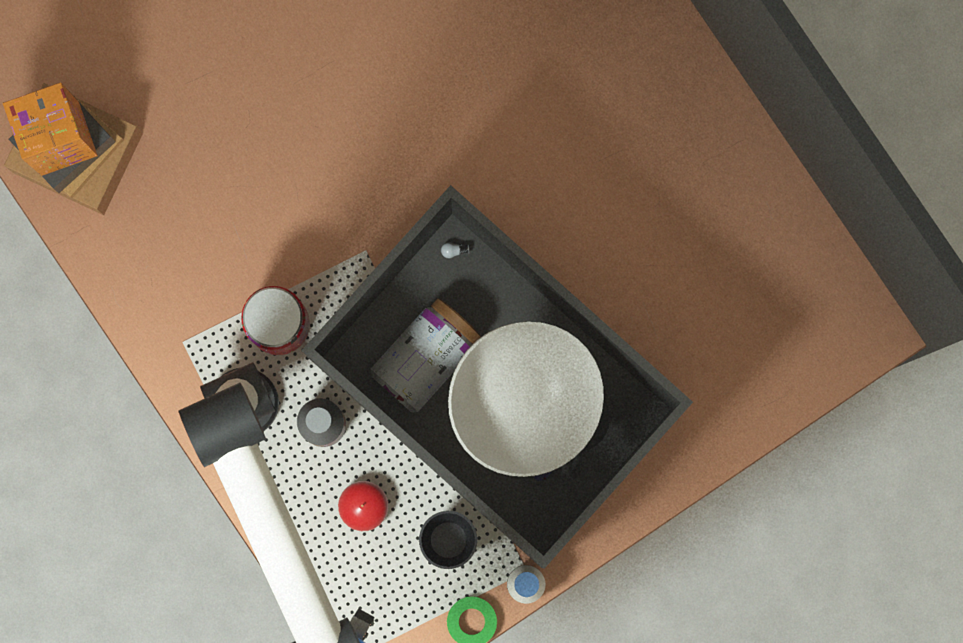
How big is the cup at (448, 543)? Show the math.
Actual span ≈ 7.0 cm
Opposite edges: (448, 510), (448, 568)
Apparent span = 568 - 510 = 58 px
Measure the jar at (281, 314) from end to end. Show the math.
Actual span ≈ 7.5 cm
Opposite edges: (253, 343), (298, 298)
Apparent span = √((298 - 253)² + (343 - 298)²) = 64 px
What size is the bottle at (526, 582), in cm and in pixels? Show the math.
Actual span ≈ 4.5 cm
Opposite edges: (526, 565), (526, 603)
Apparent span = 603 - 565 = 38 px
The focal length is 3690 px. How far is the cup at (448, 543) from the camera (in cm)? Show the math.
Distance from the camera = focal length × actual span / apparent span = 3690 × 7.0 / 58 = 445.3 cm
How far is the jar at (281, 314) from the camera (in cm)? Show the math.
Distance from the camera = focal length × actual span / apparent span = 3690 × 7.5 / 64 = 432.4 cm
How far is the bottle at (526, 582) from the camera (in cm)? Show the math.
Distance from the camera = focal length × actual span / apparent span = 3690 × 4.5 / 38 = 437.0 cm
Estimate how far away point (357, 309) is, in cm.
440.3
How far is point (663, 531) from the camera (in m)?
5.25
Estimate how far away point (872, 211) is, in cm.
425.4
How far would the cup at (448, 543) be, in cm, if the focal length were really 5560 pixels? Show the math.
Distance from the camera = focal length × actual span / apparent span = 5560 × 7.0 / 58 = 671.0 cm
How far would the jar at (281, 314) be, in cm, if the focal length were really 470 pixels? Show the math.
Distance from the camera = focal length × actual span / apparent span = 470 × 7.5 / 64 = 55.1 cm
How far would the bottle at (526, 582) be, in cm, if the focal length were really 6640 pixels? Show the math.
Distance from the camera = focal length × actual span / apparent span = 6640 × 4.5 / 38 = 786.3 cm
